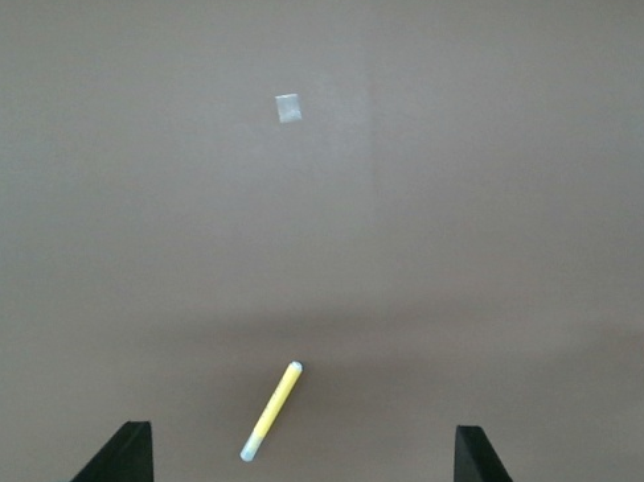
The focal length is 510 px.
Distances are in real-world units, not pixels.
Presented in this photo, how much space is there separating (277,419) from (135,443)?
1.622 ft

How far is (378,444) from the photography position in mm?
613

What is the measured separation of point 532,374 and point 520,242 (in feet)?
0.528

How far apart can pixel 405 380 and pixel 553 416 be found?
0.188 meters

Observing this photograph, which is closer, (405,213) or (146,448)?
(146,448)

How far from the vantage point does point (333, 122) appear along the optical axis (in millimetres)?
578

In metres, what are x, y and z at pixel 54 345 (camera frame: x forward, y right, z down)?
(0.600, -0.310, 0.121)

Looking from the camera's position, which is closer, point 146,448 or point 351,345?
point 146,448

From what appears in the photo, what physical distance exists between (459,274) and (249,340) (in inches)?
10.13

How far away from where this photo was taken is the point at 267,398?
1.990 feet

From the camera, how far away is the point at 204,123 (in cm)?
57.7

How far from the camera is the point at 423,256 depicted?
0.593m

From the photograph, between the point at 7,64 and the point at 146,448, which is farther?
the point at 7,64

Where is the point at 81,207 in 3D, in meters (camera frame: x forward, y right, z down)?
(0.585, -0.272, -0.037)

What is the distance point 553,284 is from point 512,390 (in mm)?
136

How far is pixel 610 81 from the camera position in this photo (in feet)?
1.887

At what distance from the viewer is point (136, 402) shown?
0.606 meters

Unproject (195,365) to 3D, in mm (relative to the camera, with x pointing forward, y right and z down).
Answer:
(603, -148, 145)

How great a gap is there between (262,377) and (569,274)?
0.382 meters

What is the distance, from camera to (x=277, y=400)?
597 millimetres

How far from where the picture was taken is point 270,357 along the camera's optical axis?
1.977ft
